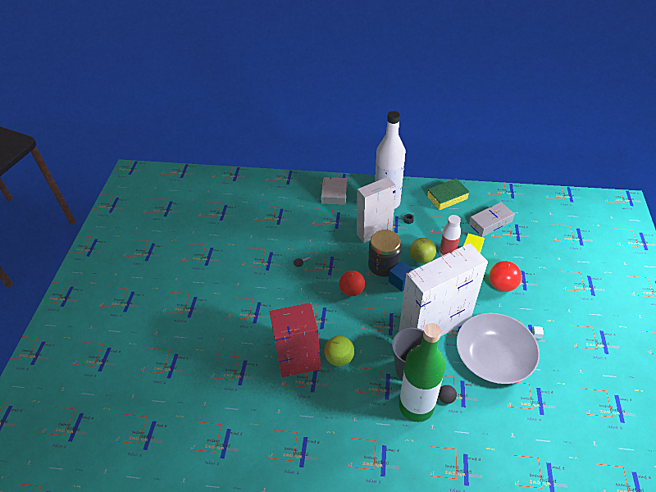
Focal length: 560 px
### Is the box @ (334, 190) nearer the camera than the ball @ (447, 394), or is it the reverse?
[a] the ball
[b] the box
a

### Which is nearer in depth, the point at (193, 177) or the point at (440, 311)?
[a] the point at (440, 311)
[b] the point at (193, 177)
a

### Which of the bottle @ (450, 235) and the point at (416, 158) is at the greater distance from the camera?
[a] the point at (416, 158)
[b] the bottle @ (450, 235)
a

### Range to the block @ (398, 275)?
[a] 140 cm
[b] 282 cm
a

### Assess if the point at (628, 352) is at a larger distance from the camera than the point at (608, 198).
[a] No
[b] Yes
a

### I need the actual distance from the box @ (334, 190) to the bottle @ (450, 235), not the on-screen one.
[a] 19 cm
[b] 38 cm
b

